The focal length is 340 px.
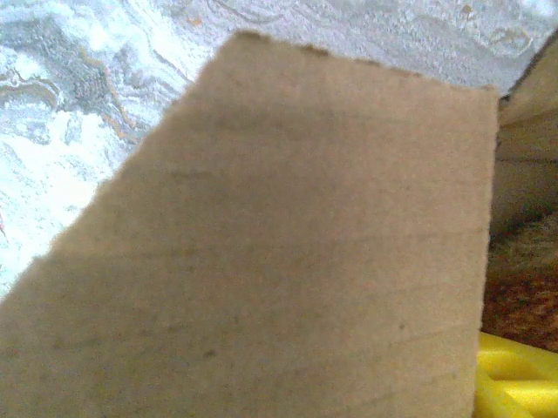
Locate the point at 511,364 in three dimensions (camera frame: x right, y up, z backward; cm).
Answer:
(4.6, -3.1, -6.8)

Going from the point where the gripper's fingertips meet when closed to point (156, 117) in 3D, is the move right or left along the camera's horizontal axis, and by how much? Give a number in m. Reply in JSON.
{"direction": "left", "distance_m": 0.084}

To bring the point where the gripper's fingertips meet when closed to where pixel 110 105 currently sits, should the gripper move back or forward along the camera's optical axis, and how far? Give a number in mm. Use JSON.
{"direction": "forward", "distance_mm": 131}

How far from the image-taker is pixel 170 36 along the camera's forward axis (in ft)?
0.71

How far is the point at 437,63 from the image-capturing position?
0.654 ft

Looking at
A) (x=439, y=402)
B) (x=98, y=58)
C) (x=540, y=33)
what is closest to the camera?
(x=439, y=402)

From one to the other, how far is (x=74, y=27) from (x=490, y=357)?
0.28 m

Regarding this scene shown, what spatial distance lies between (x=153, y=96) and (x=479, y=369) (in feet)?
0.73

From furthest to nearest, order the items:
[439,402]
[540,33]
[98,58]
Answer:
1. [98,58]
2. [540,33]
3. [439,402]

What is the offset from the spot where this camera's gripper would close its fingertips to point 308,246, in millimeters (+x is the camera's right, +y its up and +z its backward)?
(2, 30, 48)

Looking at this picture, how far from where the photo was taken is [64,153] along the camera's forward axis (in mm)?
231

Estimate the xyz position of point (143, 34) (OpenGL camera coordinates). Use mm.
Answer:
(-90, 112, -217)

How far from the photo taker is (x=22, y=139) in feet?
0.77

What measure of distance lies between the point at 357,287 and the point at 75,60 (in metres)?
0.26

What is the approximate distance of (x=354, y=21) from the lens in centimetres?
20.2

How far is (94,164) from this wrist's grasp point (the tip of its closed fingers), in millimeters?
199

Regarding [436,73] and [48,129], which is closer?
[436,73]

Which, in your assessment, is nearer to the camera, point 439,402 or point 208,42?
point 439,402

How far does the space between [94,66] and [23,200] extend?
0.11 metres

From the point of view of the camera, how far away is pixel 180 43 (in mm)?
215

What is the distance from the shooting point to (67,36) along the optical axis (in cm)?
22.3

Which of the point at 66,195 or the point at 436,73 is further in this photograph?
the point at 66,195

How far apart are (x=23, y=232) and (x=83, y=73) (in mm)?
120

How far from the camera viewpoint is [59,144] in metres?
0.23

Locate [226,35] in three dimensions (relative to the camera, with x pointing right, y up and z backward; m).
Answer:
(-0.035, 0.108, -0.211)

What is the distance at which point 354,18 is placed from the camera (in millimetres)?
202

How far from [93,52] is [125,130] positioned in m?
0.05
